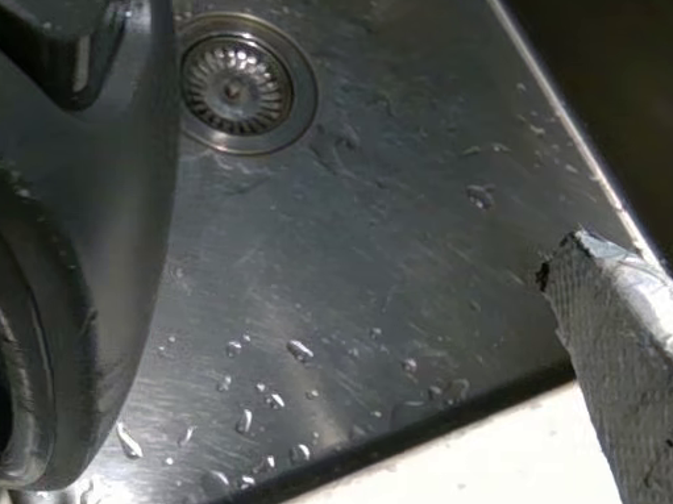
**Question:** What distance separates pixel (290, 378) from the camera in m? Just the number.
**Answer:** 0.546

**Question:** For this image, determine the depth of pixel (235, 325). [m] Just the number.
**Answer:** 0.548

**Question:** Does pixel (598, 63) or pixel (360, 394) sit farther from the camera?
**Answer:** pixel (598, 63)

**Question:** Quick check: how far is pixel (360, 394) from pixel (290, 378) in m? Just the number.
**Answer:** 0.046

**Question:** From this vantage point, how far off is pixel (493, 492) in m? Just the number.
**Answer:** 0.307

